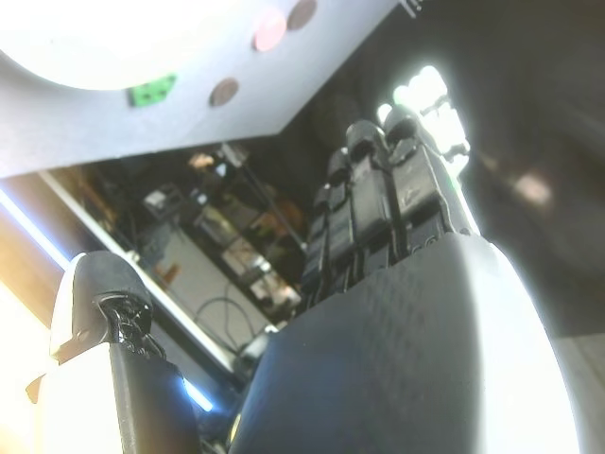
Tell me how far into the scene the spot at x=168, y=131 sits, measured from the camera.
42.1 centimetres
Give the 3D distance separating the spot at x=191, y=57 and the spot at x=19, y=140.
17.5 centimetres
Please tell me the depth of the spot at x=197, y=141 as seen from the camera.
51.4 centimetres
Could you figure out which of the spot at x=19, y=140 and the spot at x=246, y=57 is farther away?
the spot at x=246, y=57
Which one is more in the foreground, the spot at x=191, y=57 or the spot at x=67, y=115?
the spot at x=67, y=115
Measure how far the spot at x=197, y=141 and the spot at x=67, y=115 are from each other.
25.5 centimetres
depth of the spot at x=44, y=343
41.4 centimetres
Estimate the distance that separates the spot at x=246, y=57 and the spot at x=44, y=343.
47.2 centimetres
